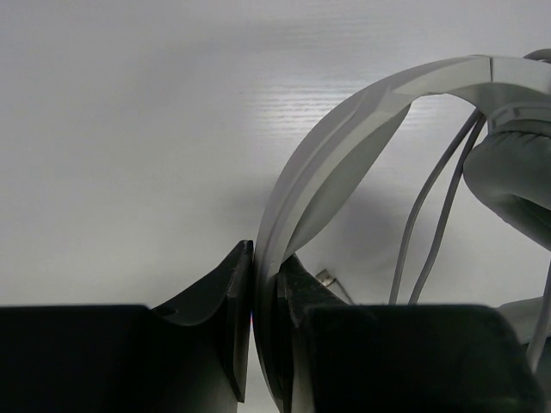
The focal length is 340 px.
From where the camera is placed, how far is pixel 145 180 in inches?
10.79

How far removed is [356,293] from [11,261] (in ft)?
0.943

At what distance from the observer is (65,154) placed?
267mm

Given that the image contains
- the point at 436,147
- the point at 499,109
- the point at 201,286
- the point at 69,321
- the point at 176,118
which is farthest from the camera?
the point at 436,147

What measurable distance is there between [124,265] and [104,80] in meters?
0.150

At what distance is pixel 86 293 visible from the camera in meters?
0.276

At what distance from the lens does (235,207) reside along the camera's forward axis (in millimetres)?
283

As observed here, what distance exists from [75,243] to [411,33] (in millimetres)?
333

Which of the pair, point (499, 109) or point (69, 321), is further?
point (499, 109)

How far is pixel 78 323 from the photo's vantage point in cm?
3.3

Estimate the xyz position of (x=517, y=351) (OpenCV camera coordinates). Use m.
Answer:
(0.023, 0.013, 0.031)

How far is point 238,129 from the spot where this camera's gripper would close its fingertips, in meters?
0.157

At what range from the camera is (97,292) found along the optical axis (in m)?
0.276

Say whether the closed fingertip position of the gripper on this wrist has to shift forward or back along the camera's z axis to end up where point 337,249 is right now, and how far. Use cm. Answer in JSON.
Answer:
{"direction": "forward", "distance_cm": 14.4}

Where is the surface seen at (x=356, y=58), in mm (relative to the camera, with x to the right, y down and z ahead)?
(67, -130, 285)

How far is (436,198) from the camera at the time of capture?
29.9cm

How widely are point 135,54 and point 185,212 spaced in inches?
5.23

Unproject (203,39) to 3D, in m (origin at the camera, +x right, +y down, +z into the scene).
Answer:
(-0.060, -0.140, 0.272)

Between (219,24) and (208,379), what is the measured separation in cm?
28.2

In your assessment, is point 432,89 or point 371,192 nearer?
point 432,89

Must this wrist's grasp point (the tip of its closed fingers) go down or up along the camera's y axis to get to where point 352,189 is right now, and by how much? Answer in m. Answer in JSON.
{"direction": "up", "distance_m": 0.024}

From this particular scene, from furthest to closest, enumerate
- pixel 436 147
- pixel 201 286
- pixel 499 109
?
pixel 436 147 → pixel 499 109 → pixel 201 286

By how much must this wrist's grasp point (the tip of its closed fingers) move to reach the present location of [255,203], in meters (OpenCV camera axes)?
(-0.013, -0.023, 0.134)

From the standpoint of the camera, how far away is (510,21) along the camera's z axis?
29.6 centimetres

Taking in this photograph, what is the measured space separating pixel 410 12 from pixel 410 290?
243mm

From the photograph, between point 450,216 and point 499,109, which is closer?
point 499,109

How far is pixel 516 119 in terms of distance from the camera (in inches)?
4.83
